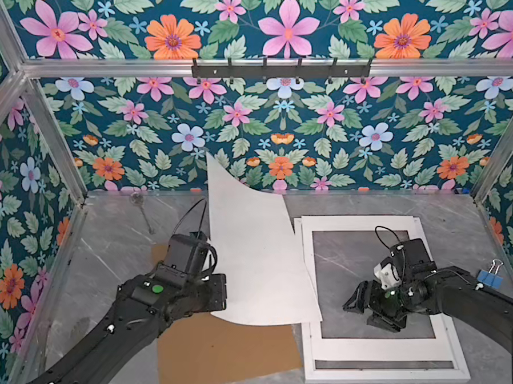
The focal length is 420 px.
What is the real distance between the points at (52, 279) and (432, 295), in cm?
91.7
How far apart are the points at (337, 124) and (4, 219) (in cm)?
82.7
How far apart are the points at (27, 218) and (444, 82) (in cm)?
105.8
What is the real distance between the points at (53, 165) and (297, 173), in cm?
67.0
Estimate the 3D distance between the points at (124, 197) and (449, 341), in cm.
93.5
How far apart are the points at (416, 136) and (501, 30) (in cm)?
30.0
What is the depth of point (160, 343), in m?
0.94
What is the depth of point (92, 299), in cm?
100.8
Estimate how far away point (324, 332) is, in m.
0.94
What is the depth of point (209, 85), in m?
1.00
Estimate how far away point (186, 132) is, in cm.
110.1
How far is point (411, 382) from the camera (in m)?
0.88
